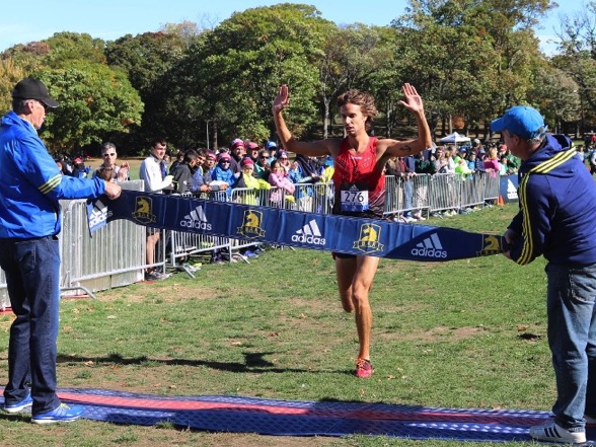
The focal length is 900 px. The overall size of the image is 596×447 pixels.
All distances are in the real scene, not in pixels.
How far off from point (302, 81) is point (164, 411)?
70.2 m

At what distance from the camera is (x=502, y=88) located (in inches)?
2898

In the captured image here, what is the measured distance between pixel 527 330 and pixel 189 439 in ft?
16.1

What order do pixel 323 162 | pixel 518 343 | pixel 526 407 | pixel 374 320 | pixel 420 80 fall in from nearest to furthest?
pixel 526 407 → pixel 518 343 → pixel 374 320 → pixel 323 162 → pixel 420 80

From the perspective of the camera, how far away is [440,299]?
39.7 ft

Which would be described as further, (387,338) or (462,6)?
(462,6)

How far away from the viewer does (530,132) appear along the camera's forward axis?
5468 millimetres

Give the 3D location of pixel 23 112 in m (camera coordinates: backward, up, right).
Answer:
(-6.35, 0.78, -1.92)

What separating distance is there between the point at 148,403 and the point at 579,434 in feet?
10.2

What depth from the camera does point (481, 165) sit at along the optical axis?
32830 mm

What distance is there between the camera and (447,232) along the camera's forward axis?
665cm

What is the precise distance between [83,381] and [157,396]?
110cm

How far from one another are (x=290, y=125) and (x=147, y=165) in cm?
6298

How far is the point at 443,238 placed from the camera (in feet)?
21.8

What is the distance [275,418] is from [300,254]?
454 inches

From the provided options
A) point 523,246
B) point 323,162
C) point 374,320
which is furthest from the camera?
point 323,162

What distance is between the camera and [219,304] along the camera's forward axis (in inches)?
480

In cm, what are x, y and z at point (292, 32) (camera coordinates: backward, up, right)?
(-7764, 1636, -48)

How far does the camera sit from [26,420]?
21.0 ft

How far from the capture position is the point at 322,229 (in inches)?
281

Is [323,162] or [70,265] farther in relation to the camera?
[323,162]

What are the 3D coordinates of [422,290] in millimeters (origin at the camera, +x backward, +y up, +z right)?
(-12972, -961, 1784)

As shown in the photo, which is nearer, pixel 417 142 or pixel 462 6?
pixel 417 142
